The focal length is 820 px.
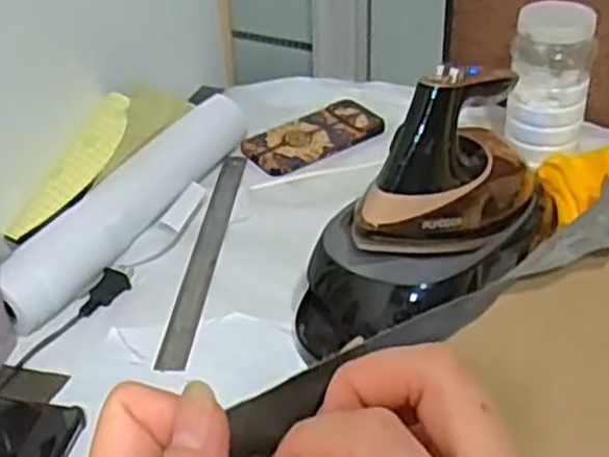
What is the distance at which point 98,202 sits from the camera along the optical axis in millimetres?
795

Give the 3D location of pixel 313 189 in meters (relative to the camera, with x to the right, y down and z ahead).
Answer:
(0.009, -0.042, 0.881)

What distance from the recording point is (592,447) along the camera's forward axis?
1.148 ft

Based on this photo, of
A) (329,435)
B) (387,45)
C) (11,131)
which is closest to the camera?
(329,435)

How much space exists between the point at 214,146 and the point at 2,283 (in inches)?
11.29

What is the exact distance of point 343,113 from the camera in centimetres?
98.4

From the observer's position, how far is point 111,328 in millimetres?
723

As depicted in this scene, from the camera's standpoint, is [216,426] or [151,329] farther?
[151,329]

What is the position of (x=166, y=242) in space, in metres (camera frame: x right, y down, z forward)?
(-0.135, 0.014, 0.807)

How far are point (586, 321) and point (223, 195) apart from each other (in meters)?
0.575

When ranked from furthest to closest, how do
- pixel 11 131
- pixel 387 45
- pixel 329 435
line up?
pixel 387 45 → pixel 11 131 → pixel 329 435

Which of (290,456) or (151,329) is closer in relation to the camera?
(290,456)

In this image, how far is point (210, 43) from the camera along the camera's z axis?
1.087 meters

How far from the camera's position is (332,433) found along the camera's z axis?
21.0cm

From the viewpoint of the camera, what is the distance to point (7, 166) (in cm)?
79.1

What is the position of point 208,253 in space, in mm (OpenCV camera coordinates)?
(-93, 24, 798)

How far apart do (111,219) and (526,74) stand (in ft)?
1.535

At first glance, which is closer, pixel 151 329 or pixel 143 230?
pixel 151 329

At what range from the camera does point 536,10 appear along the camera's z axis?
783mm

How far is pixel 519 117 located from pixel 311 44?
1.019ft

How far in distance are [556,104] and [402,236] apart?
0.300 m

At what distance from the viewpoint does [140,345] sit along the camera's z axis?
0.702 m

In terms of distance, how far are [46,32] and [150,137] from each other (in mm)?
142
